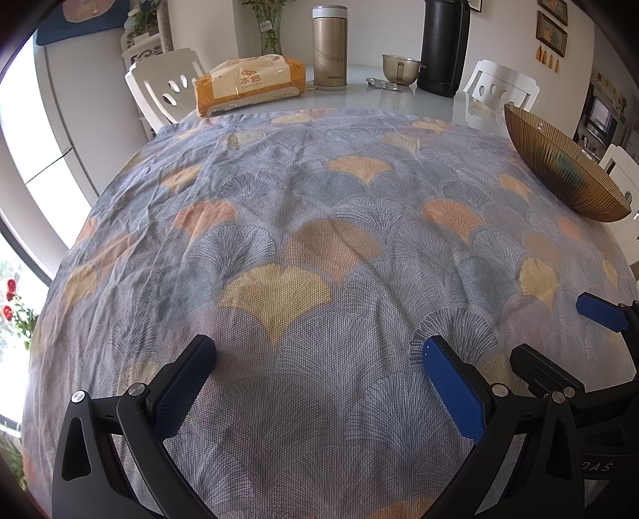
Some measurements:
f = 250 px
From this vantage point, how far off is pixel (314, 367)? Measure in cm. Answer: About 11 centimeters from the camera.
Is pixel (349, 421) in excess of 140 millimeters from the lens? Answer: No.
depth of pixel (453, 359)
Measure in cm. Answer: Pixel (453, 359) sits about 8 centimeters away.
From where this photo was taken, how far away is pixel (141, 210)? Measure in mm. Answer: Depth: 183 millimeters.
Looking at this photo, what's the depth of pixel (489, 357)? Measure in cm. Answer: 10 centimeters, roughly.
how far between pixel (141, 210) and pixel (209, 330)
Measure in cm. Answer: Close to 15 centimeters.
